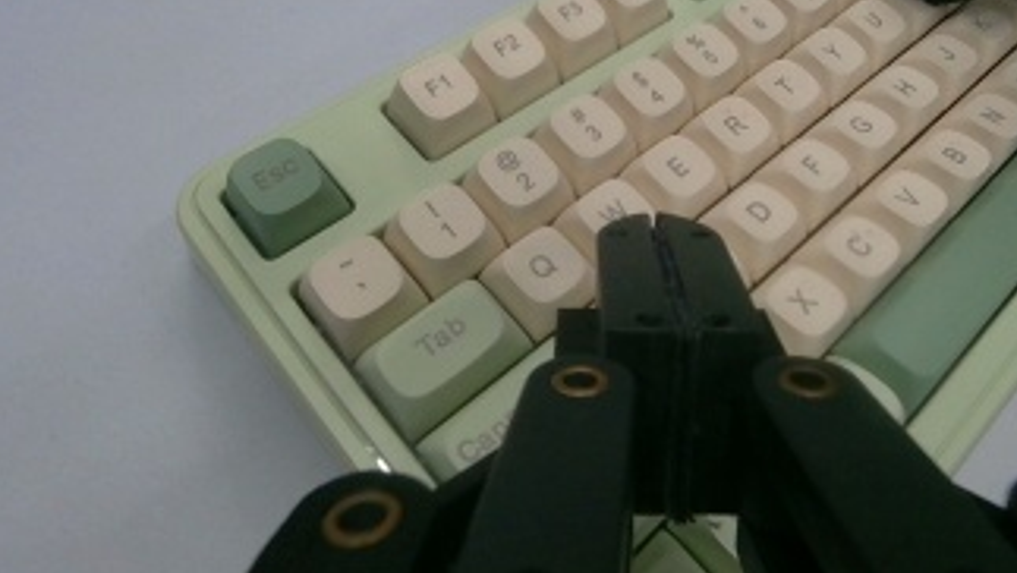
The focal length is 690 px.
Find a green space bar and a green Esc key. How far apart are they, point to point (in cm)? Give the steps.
Green space bar: at (905, 341), depth ≈ 12.9 cm
Green Esc key: at (284, 196), depth ≈ 12.8 cm
Difference in the image plane ≈ 12.0 cm
Depth difference = 12.9 - 12.8 = 0.1 cm
Distance = sqrt(difference in the image plane^2 + depth difference^2) = sqrt(12.0^2 + 0.1^2) = 12.0 cm
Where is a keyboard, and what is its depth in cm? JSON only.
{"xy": [924, 152], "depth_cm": 15.5}
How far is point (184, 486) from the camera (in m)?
0.134
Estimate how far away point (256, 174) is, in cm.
12.9
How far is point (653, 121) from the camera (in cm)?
15.1
